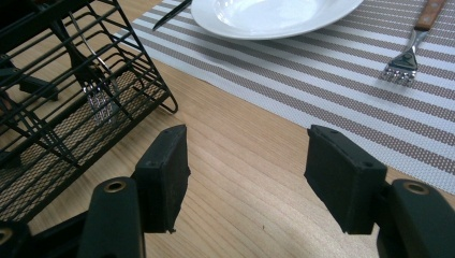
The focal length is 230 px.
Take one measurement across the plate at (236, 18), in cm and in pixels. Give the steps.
Actual size ≈ 15.8 cm
Opposite edges: (194, 19), (338, 19)
Size in pixels = 338 − 194 = 144 px
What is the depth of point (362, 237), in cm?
14.5
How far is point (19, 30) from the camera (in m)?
0.123
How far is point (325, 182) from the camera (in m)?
0.086
